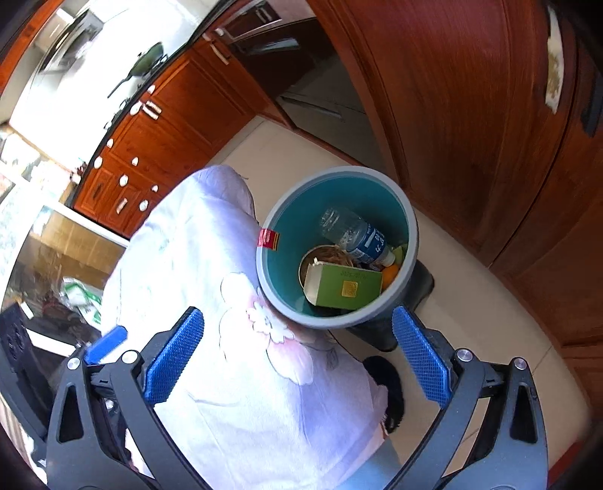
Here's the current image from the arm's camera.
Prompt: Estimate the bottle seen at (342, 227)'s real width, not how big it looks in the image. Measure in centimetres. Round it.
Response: About 6 cm.

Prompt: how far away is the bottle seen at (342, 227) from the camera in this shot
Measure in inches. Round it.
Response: Close to 15 in.

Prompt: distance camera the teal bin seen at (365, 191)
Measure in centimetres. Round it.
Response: Approximately 35 cm.

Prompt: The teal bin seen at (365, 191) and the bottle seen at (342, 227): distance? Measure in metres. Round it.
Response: ~0.07 m

